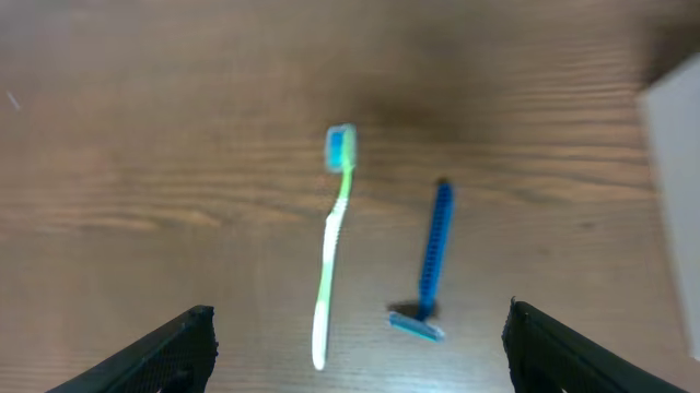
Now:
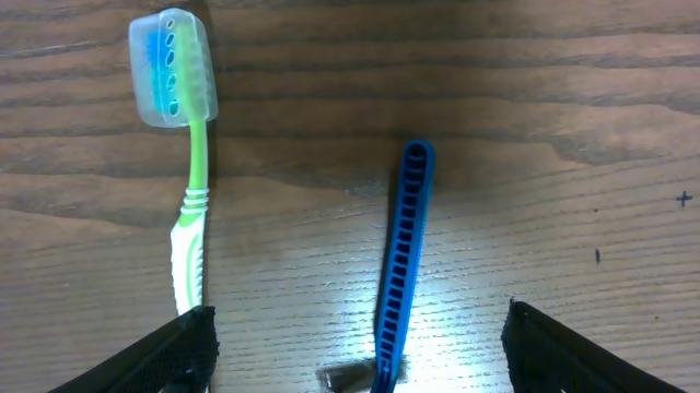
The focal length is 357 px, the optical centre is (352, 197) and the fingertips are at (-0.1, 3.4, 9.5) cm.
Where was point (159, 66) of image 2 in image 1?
[336, 146]
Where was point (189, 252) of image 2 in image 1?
[334, 229]
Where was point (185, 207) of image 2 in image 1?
[336, 207]
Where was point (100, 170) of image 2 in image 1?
[297, 190]
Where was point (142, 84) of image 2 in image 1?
[328, 152]
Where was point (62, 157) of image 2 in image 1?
[281, 183]
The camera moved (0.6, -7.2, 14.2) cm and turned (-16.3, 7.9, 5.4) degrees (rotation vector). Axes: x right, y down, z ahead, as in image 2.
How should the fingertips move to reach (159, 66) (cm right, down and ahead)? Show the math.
In image 1: (336, 146)
Lens distortion: small
With the camera's turn undone = (336, 146) rotated by (16.3, -7.9, -5.4) degrees = (272, 37)
Disparity in x = 272 - 159 = 113 px
Pixels from centre = 272 - 352 = -80 px
Depth = (focal length × move right - pixels from centre × move ahead) / disparity = (357 × 0.6 - (-80) × 14.2) / 113 = (214.2 - (-1136)) / 113 = 1350.2 / 113 = 11.9 cm
Right of the camera = (x - centre x) × depth / focal length = (159 - 352) × 11.9 / 357 = -6.4 cm
Down from the camera = (y - centre y) × depth / focal length = (66 - 197) × 11.9 / 357 = -4.4 cm
Offset = (right, down, depth) - fingertips = (-6.4, -4.4, 11.9) - (-0.1, 3.4, 9.5) = (-6.3, -7.8, 2.4) cm
Between the fingers? no
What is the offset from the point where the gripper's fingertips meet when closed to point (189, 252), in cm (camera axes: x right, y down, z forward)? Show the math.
In image 1: (334, 229)
Lens distortion: small
With the camera's turn undone = (334, 229) rotated by (16.3, -7.9, -5.4) degrees = (281, 130)
Disparity in y = 130 - 252 = -122 px
Pixels from centre = 130 - 197 = -67 px
Depth = (focal length × move down - pixels from centre × move ahead) / disparity = (357 × (-7.2) - (-67) × 14.2) / (-122) = (-2570.4 - (-951.4)) / (-122) = -1619 / (-122) = 13.3 cm
Right of the camera = (x - centre x) × depth / focal length = (189 - 352) × 13.3 / 357 = -6.1 cm
Down from the camera = (y - centre y) × depth / focal length = (252 - 197) × 13.3 / 357 = 2.0 cm
Offset = (right, down, depth) - fingertips = (-6.1, 2.0, 13.3) - (-0.1, 3.4, 9.5) = (-6.0, -1.4, 3.8) cm
Between the fingers? no
